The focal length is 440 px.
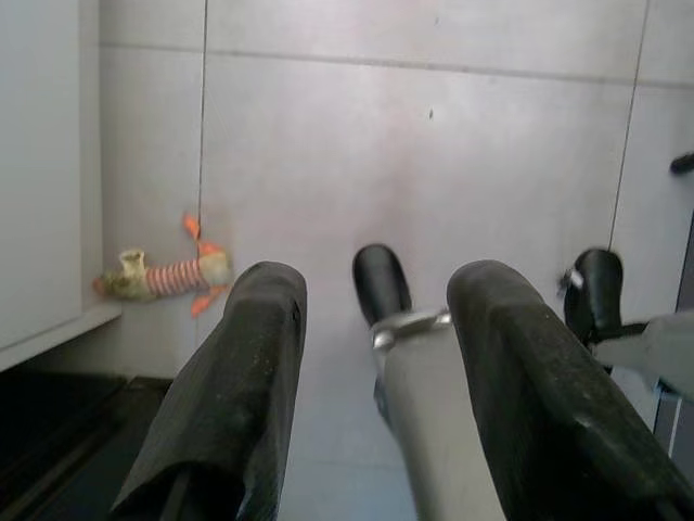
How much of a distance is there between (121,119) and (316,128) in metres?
0.264

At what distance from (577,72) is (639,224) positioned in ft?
0.744

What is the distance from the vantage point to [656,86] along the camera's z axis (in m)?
0.591

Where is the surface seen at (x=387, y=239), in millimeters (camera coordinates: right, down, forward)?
(51, -28, 616)

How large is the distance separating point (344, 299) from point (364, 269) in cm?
5.5

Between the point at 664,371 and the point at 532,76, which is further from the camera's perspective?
the point at 532,76

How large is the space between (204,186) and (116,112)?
152 mm

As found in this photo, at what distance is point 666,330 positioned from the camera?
0.433m

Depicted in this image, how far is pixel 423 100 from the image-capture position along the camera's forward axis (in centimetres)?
58.8

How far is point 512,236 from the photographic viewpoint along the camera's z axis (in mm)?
617

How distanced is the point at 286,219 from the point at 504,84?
1.130ft

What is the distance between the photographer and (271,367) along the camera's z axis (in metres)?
0.062

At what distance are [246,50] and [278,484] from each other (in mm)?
615

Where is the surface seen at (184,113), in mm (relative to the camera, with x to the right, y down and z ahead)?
(-224, -197, 595)

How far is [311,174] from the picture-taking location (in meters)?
0.603

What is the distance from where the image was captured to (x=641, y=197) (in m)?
0.611

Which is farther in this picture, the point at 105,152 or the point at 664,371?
the point at 105,152

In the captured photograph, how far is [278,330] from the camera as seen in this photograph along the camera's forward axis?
6.9 centimetres

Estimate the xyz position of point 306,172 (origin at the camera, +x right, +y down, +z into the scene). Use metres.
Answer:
(-0.060, -0.119, 0.603)

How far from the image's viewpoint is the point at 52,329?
50.5 centimetres
